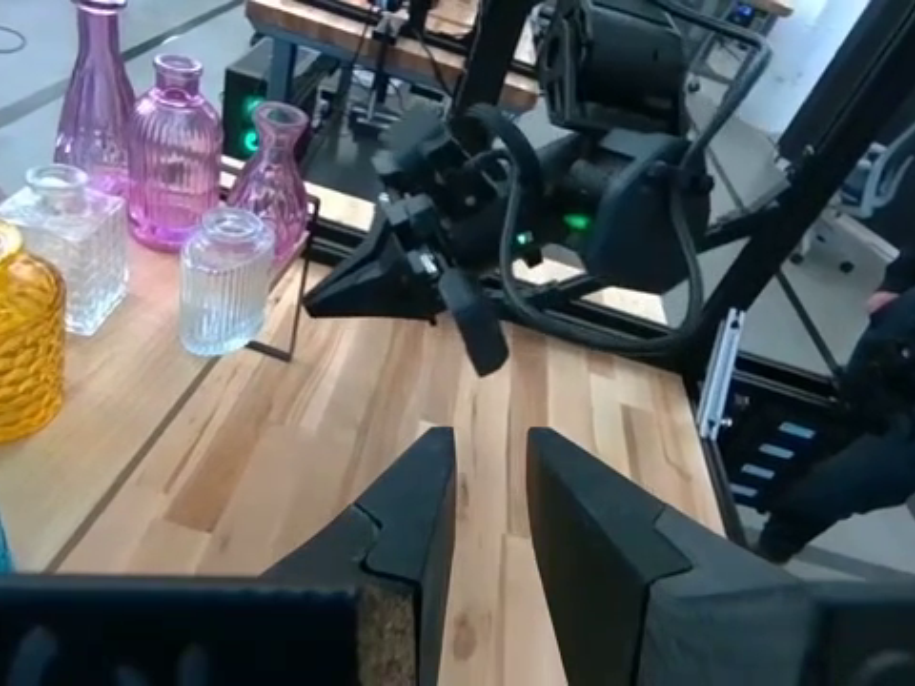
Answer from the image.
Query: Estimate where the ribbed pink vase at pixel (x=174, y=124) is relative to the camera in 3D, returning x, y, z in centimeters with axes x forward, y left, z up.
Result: (40.0, 17.5, 14.6)
